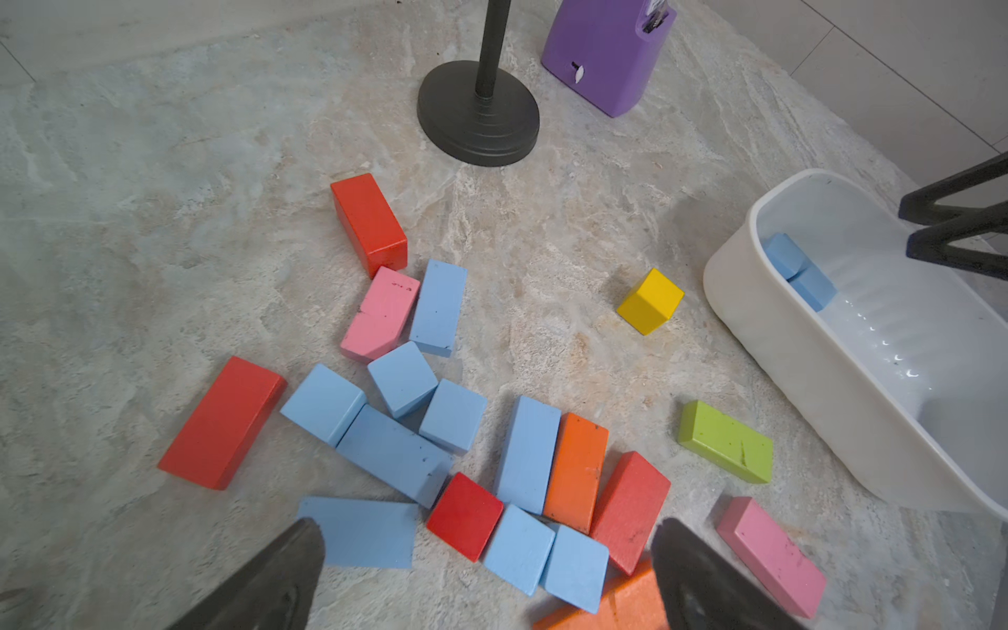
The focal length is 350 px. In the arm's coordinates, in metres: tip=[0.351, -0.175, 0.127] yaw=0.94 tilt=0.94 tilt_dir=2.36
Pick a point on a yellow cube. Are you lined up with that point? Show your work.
Yellow cube: pixel (649, 305)
Spot straight below the gripper: (456, 523)
Error right in the image ~ 0.131 m
Error up in the image ~ 0.126 m
Image right, in the arm's axes = (cos(yaw), sin(yaw)) = (cos(0.94), sin(0.94)) = (0.590, 0.808)
Image up, in the arm's axes = (-sin(yaw), cos(yaw)) = (-0.808, 0.590)
Move = error right * image right + error up * image up = 0.131 * (0.590, 0.808) + 0.126 * (-0.808, 0.590) = (-0.025, 0.180) m
Target = tip + move = (0.351, -0.175) + (-0.025, 0.180) = (0.326, 0.005) m
Length of the move = sqrt((-0.025)**2 + 0.180**2) = 0.182 m
Lined up (within 0.02 m)? 0.182 >= 0.02, so no
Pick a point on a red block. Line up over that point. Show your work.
Red block: pixel (205, 455)
Spot straight below the gripper: (456, 523)
Error right in the image ~ -0.124 m
Error up in the image ~ 0.029 m
Image right, in the arm's axes = (cos(yaw), sin(yaw)) = (cos(0.94), sin(0.94)) = (0.590, 0.808)
Image up, in the arm's axes = (-sin(yaw), cos(yaw)) = (-0.808, 0.590)
Move = error right * image right + error up * image up = -0.124 * (0.590, 0.808) + 0.029 * (-0.808, 0.590) = (-0.097, -0.083) m
Target = tip + move = (0.351, -0.175) + (-0.097, -0.083) = (0.254, -0.258) m
Length of the move = sqrt((-0.097)**2 + (-0.083)**2) = 0.128 m
Lined up before the move (within 0.02 m)? 0.128 >= 0.02, so no
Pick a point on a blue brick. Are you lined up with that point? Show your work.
Blue brick: pixel (379, 444)
Spot straight below the gripper: (456, 523)
Error right in the image ~ -0.042 m
Error up in the image ~ 0.035 m
Image right, in the arm's axes = (cos(yaw), sin(yaw)) = (cos(0.94), sin(0.94)) = (0.590, 0.808)
Image up, in the arm's axes = (-sin(yaw), cos(yaw)) = (-0.808, 0.590)
Move = error right * image right + error up * image up = -0.042 * (0.590, 0.808) + 0.035 * (-0.808, 0.590) = (-0.053, -0.013) m
Target = tip + move = (0.351, -0.175) + (-0.053, -0.013) = (0.298, -0.188) m
Length of the move = sqrt((-0.053)**2 + (-0.013)**2) = 0.055 m
Lined up (within 0.02 m)? 0.055 >= 0.02, so no
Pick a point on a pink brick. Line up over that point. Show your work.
Pink brick: pixel (751, 532)
Spot straight below the gripper: (456, 523)
Error right in the image ~ 0.181 m
Error up in the image ~ -0.007 m
Image right, in the arm's axes = (cos(yaw), sin(yaw)) = (cos(0.94), sin(0.94)) = (0.590, 0.808)
Image up, in the arm's axes = (-sin(yaw), cos(yaw)) = (-0.808, 0.590)
Move = error right * image right + error up * image up = 0.181 * (0.590, 0.808) + (-0.007) * (-0.808, 0.590) = (0.112, 0.142) m
Target = tip + move = (0.351, -0.175) + (0.112, 0.142) = (0.463, -0.033) m
Length of the move = sqrt(0.112**2 + 0.142**2) = 0.181 m
Lined up before the move (within 0.02 m)? 0.181 >= 0.02, so no
